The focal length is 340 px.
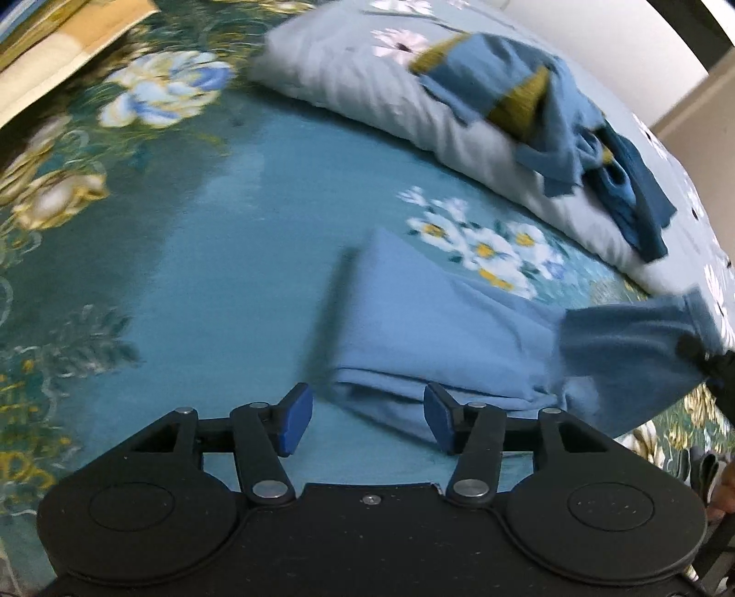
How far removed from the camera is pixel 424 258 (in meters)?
0.314

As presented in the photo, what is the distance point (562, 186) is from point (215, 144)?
41.0 cm

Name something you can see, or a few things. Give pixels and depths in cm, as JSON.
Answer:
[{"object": "light blue garment", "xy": [426, 340], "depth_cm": 27.2}, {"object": "pale grey pillow", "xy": [367, 87], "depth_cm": 34.0}, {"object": "floral teal bedspread", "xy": [206, 256], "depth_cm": 27.5}]

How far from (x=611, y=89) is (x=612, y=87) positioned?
0.018 metres

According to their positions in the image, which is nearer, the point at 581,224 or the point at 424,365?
the point at 424,365

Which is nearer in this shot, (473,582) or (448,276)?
(473,582)

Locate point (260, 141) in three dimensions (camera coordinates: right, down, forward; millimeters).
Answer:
(-128, -187, 339)

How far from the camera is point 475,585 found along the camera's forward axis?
0.037 meters

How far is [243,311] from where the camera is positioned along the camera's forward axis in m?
0.269

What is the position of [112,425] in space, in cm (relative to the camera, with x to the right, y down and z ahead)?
(-20.3, 9.1, 19.7)

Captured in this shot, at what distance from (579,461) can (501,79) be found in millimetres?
429

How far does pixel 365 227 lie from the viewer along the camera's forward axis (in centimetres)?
34.3

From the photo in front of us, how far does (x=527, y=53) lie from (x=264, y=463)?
49.6 centimetres

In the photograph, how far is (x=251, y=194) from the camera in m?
0.313

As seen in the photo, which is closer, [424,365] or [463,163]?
[424,365]

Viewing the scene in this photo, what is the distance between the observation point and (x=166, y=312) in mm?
246

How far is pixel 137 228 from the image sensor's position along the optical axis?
0.852 feet

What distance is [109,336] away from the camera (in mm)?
220
